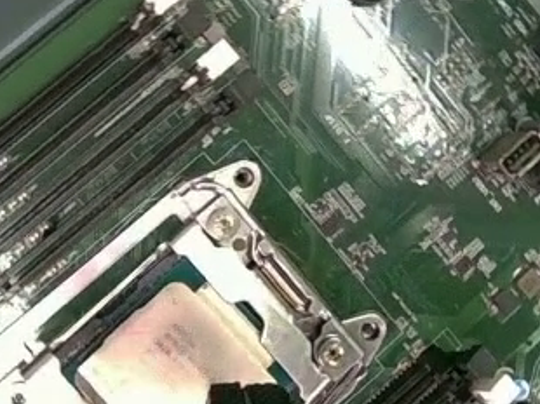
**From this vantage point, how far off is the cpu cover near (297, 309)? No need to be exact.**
It's 19 centimetres away.

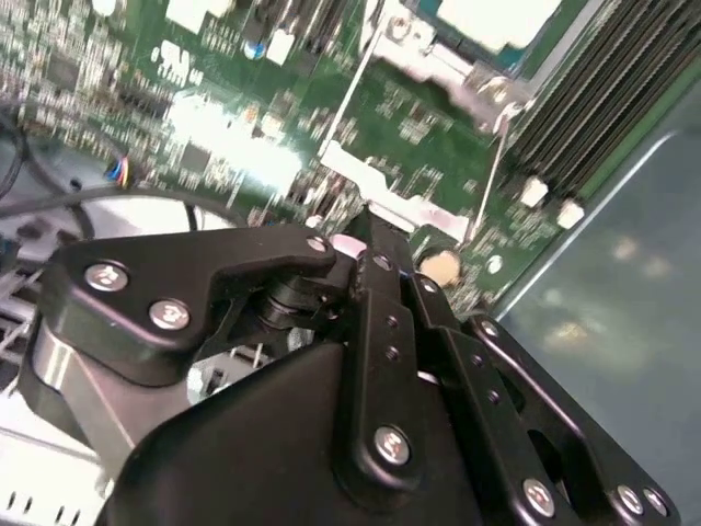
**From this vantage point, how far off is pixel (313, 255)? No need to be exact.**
It's 11 centimetres away.

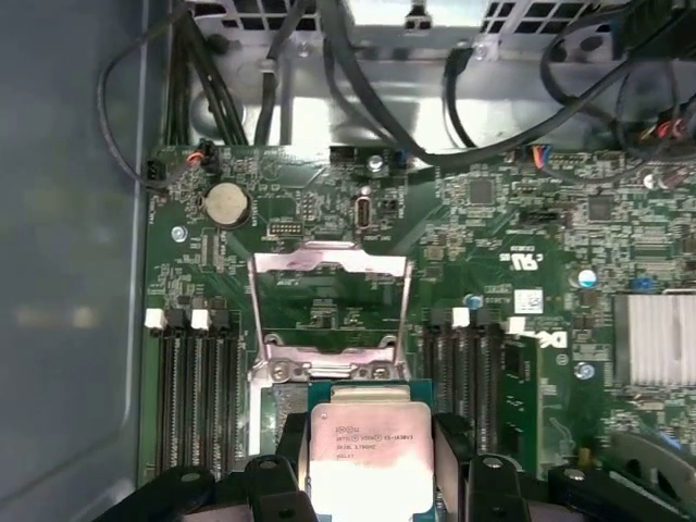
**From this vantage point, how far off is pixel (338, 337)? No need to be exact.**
It's 21 centimetres away.

